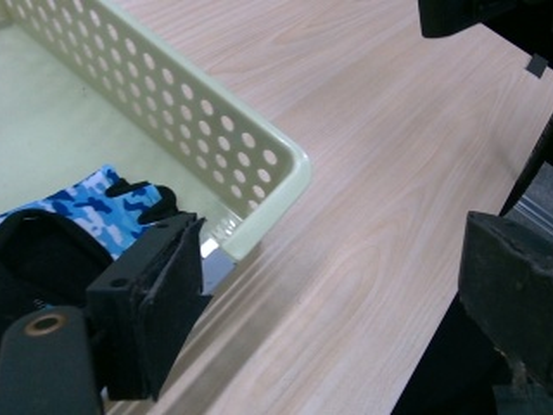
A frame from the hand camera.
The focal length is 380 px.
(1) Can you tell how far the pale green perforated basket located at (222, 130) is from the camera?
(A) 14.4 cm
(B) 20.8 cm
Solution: (B)
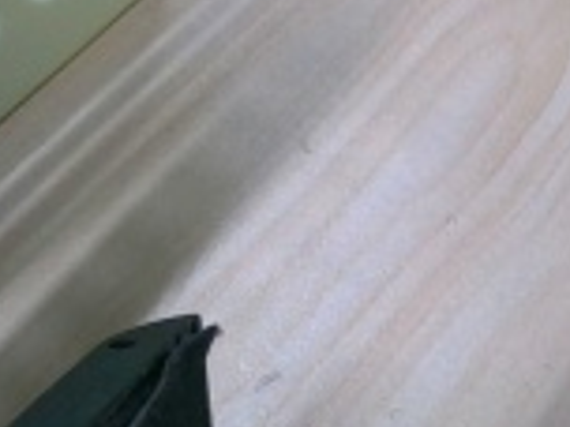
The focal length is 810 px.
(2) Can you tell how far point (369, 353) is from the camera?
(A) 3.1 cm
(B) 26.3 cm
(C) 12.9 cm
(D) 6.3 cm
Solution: (C)
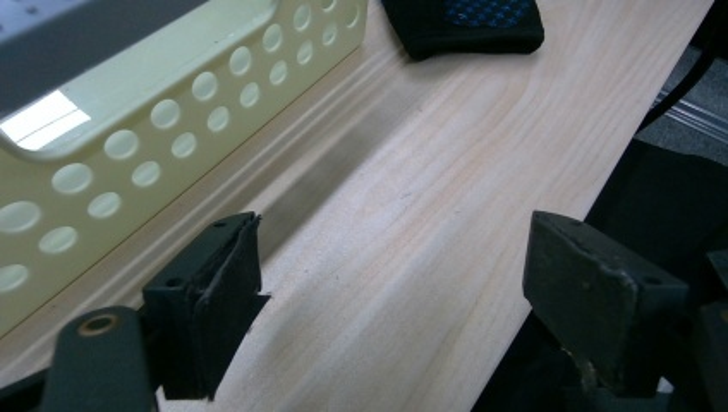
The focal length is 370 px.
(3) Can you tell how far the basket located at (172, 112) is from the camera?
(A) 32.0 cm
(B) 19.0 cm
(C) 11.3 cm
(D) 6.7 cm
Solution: (C)
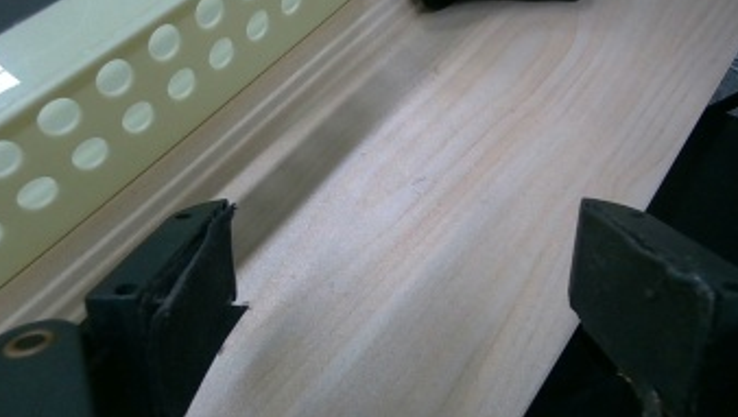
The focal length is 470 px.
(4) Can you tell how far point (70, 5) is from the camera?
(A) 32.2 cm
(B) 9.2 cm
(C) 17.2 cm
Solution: (C)
